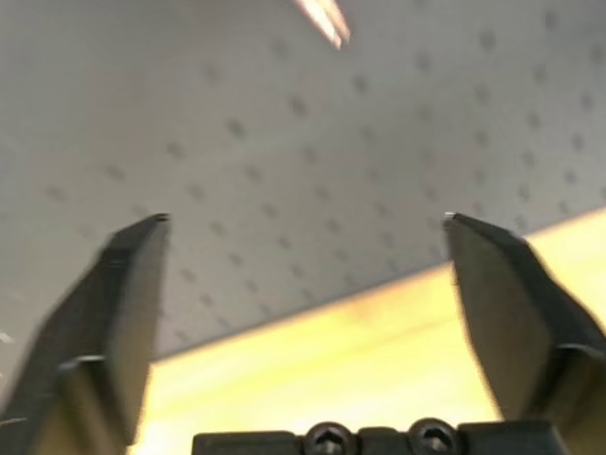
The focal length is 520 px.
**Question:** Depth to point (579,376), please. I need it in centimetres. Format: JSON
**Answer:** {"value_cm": 8.3}

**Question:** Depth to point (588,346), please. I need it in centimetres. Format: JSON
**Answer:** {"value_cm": 8.1}

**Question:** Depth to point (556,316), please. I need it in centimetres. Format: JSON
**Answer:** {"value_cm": 8.7}

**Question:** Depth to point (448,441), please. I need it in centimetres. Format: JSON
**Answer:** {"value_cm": 6.3}

